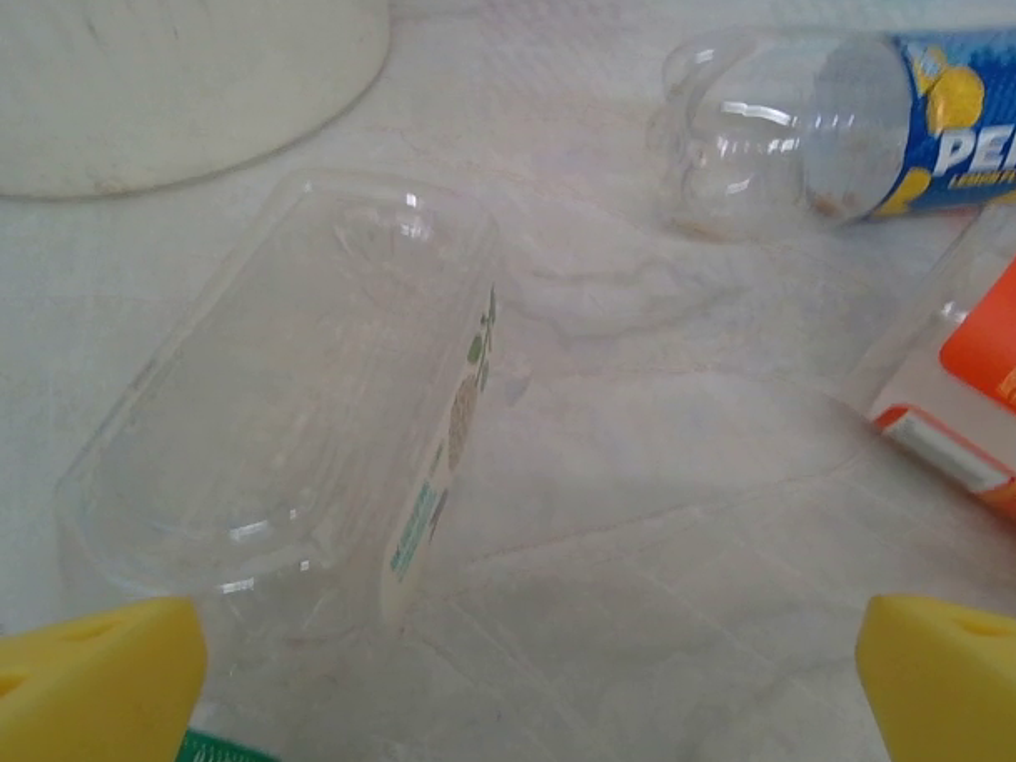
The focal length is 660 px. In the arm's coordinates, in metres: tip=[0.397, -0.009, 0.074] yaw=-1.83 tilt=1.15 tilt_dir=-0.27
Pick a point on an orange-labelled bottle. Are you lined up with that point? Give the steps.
Orange-labelled bottle: pixel (1001, 360)
Spot straight below the gripper: (518, 725)
Error right in the picture ~ 0.095 m
Error up in the picture ~ 0.054 m
Picture right, in the arm's axes = (cos(yaw), sin(yaw)) = (cos(-1.83), sin(-1.83)) = (-0.256, -0.967)
Picture up, in the arm's axes = (-sin(yaw), cos(yaw)) = (0.967, -0.256)
Move = error right * picture right + error up * picture up = 0.095 * (-0.256, -0.967) + 0.054 * (0.967, -0.256) = (0.028, -0.106) m
Target = tip + move = (0.397, -0.009) + (0.028, -0.106) = (0.425, -0.115) m
Length of the move = sqrt(0.028**2 + (-0.106)**2) = 0.110 m
Lined up (within 0.02 m)? 0.110 >= 0.02, so no
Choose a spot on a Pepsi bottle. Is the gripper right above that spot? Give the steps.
Pepsi bottle: pixel (853, 125)
Spot straight below the gripper: (518, 725)
Error right in the picture ~ 0.099 m
Error up in the picture ~ 0.151 m
Picture right, in the arm's axes = (cos(yaw), sin(yaw)) = (cos(-1.83), sin(-1.83)) = (-0.256, -0.967)
Picture up, in the arm's axes = (-sin(yaw), cos(yaw)) = (0.967, -0.256)
Move = error right * picture right + error up * picture up = 0.099 * (-0.256, -0.967) + 0.151 * (0.967, -0.256) = (0.121, -0.134) m
Target = tip + move = (0.397, -0.009) + (0.121, -0.134) = (0.518, -0.143) m
Length of the move = sqrt(0.121**2 + (-0.134)**2) = 0.181 m
Lined up (within 0.02 m)? 0.181 >= 0.02, so no
